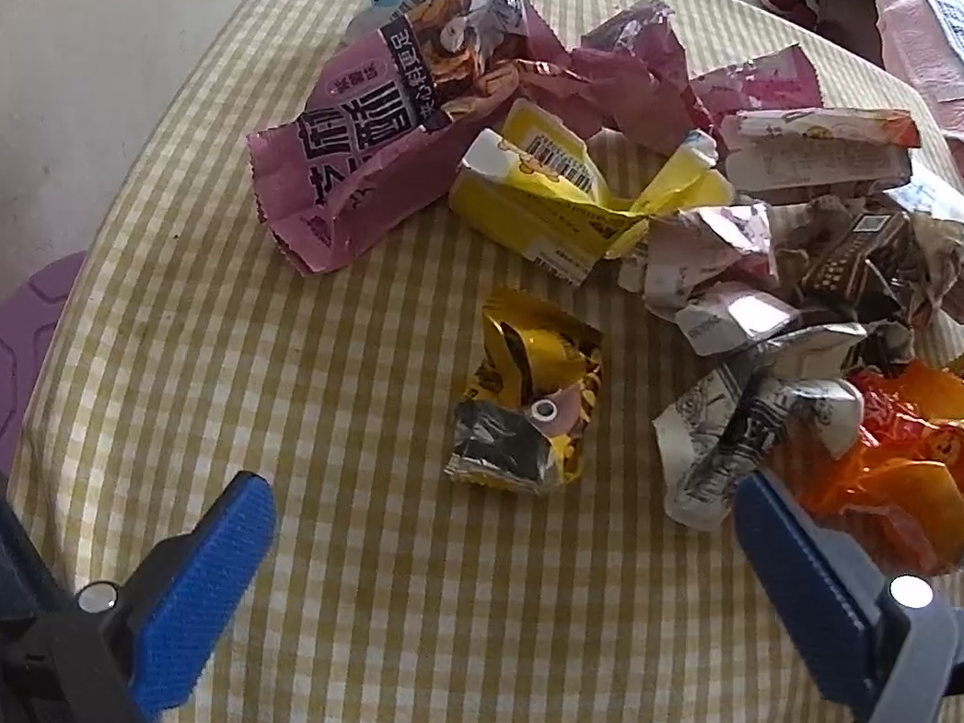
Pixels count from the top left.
### If pixel size alone were used to judge real size, would that method underestimate or overestimate the small yellow snack wrapper at column 522, row 413 relative to the purple stool at column 31, row 313?
Overestimate

### Horizontally in the camera view, the space between the purple stool at column 31, row 313 and the small yellow snack wrapper at column 522, row 413 lies on which side of the purple stool at column 31, row 313, left or right?
Right

### Pulling the purple stool at column 31, row 313 toward the side edge of the photo it's farthest from: right or left?
Right

